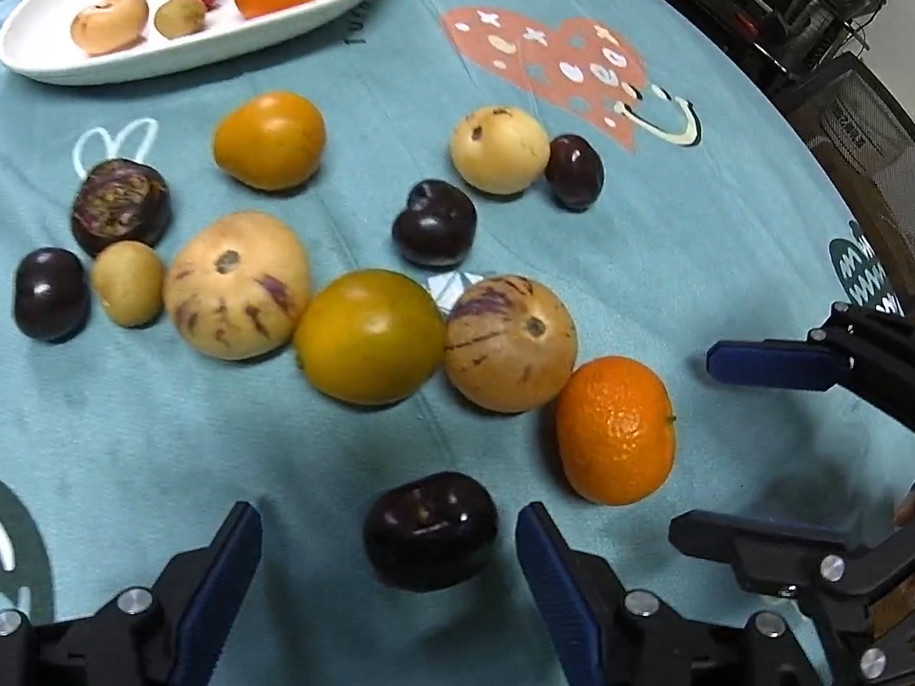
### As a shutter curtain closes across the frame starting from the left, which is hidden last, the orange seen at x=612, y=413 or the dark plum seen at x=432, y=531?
The orange

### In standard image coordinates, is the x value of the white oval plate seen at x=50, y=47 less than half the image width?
Yes

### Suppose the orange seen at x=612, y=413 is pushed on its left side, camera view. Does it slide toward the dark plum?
No

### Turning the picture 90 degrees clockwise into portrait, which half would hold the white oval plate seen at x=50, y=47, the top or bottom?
Top

